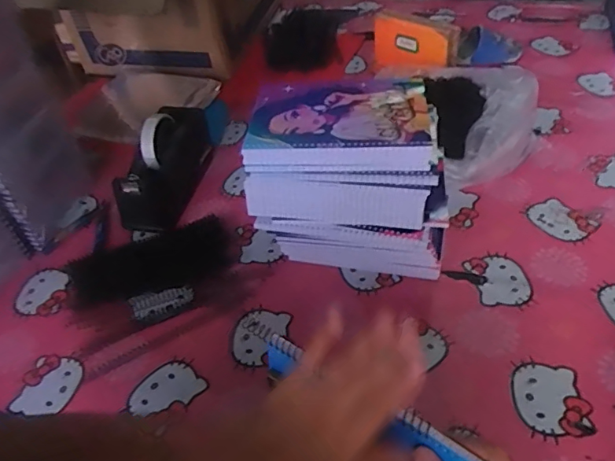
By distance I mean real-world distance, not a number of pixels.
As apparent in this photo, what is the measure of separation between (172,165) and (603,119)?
0.725 m

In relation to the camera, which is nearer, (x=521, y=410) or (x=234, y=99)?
(x=521, y=410)

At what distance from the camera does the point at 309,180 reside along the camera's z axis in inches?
22.15

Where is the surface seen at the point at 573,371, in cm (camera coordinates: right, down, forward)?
(28.7, 15.2, 55.8)

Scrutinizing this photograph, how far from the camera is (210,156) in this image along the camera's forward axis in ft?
2.849

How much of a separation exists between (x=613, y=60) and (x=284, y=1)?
83.7 centimetres

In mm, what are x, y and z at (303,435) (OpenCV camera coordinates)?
(-3, 148, 373)

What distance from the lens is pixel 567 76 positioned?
98.8 centimetres

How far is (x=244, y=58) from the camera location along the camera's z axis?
1.152m

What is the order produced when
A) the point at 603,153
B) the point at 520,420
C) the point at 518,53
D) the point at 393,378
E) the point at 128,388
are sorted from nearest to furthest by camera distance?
the point at 393,378 → the point at 520,420 → the point at 128,388 → the point at 603,153 → the point at 518,53

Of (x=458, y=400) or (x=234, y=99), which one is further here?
(x=234, y=99)

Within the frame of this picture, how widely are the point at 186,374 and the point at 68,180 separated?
0.415 m

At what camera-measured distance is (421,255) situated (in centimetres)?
63.4

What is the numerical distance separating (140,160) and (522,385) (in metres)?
0.584

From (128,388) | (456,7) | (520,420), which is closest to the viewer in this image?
(520,420)

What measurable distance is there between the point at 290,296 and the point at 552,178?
17.15 inches

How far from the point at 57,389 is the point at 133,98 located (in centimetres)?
67.5

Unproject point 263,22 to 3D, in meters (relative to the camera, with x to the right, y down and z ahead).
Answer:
(-0.104, -0.495, 1.233)

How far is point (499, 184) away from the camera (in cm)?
77.9

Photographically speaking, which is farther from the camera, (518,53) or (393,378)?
(518,53)

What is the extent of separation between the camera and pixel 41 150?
74.7 centimetres

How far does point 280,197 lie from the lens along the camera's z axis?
0.583 metres

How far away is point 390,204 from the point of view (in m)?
0.554
